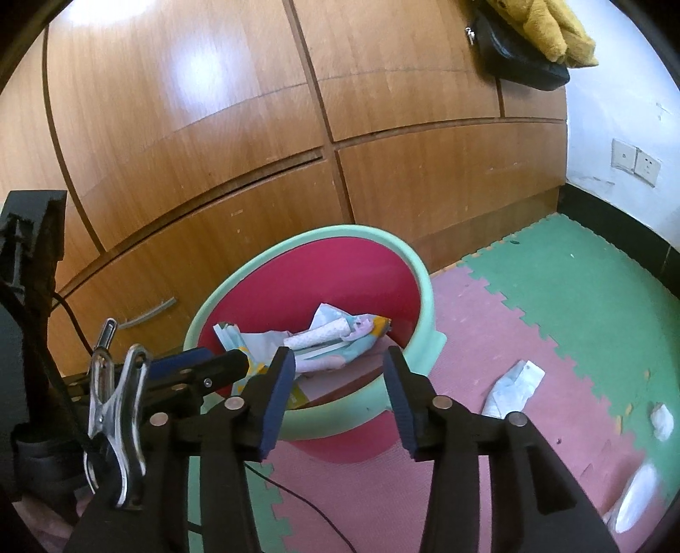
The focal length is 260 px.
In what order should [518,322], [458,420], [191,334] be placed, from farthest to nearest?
[518,322]
[191,334]
[458,420]

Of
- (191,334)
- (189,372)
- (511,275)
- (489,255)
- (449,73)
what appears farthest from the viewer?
(489,255)

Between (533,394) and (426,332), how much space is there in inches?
12.47

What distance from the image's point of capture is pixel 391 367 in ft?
0.34

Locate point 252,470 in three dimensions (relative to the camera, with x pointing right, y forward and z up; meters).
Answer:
(-0.140, 0.324, -0.298)

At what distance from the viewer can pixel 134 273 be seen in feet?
1.06

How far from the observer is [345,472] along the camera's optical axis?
0.31 meters

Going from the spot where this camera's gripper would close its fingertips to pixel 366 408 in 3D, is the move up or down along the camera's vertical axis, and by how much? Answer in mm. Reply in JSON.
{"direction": "down", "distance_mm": 41}

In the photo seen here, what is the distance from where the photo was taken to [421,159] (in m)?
0.40

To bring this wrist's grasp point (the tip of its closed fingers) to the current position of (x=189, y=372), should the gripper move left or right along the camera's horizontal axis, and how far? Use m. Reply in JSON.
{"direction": "left", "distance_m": 0.077}

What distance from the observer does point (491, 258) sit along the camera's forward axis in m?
0.59

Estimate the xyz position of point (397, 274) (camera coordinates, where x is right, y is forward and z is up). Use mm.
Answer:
(61, 275, 11)

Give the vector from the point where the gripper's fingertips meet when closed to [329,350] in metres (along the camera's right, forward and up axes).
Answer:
(-0.013, 0.146, -0.034)

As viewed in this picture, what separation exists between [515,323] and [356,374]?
37.6 centimetres

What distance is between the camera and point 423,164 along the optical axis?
1.325ft

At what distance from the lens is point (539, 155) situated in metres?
0.48

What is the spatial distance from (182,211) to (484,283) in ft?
1.98

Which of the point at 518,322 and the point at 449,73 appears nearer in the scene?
the point at 449,73

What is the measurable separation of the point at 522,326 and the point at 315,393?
16.45 inches

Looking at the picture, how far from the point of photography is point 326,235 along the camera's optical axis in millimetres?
317

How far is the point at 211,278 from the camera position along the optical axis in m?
0.38

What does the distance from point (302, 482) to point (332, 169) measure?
1.552 feet

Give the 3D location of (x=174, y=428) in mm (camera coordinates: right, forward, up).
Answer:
(-53, 63, -46)

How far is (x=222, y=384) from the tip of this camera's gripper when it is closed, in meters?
0.07

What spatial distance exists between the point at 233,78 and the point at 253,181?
155 millimetres

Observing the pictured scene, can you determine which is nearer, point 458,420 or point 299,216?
point 458,420
